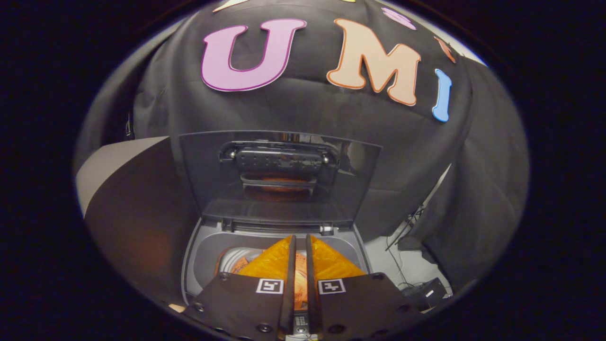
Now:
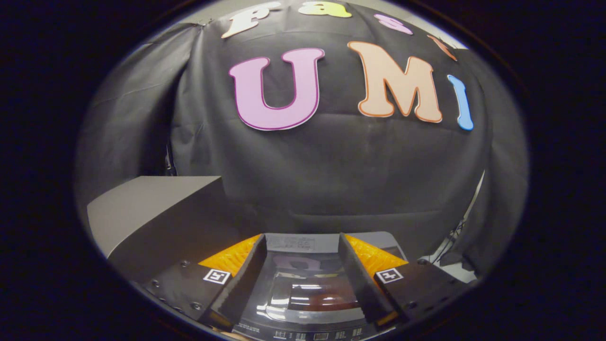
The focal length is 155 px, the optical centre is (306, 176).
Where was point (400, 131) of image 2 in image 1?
[367, 106]
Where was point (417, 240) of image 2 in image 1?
[374, 219]
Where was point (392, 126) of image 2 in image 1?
[359, 100]
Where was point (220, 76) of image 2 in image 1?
[195, 43]
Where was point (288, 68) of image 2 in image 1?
[263, 35]
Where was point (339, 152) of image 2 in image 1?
[299, 118]
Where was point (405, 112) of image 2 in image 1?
[376, 89]
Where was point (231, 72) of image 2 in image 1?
[205, 38]
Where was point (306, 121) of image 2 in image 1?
[269, 84]
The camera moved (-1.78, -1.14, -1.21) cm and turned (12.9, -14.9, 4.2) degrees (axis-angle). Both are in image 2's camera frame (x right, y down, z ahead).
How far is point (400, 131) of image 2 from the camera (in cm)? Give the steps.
In image 1: (367, 106)
Lens distortion: too large to triangulate
Estimated depth ~ 37.9 cm
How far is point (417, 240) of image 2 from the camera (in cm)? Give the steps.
In image 1: (374, 219)
Lens distortion: too large to triangulate
Estimated depth ~ 54.0 cm
